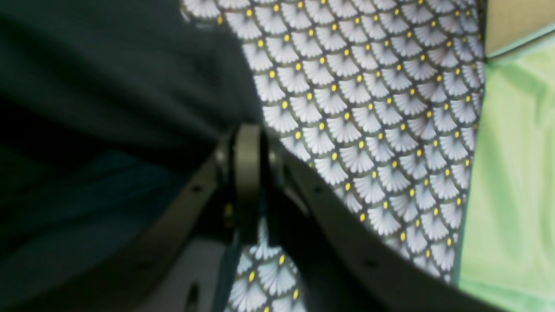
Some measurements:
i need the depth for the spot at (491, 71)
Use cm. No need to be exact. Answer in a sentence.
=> I'd estimate 35 centimetres.
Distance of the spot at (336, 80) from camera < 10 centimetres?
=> No
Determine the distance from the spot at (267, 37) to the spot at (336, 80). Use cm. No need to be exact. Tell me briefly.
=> Close to 7 centimetres.
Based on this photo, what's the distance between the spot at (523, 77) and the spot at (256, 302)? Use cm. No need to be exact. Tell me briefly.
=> Approximately 40 centimetres.
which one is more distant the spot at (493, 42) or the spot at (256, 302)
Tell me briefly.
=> Farther: the spot at (493, 42)
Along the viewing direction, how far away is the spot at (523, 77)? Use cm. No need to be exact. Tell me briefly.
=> Maybe 37 centimetres.
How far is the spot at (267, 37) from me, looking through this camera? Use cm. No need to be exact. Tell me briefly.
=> Somewhere near 25 centimetres.
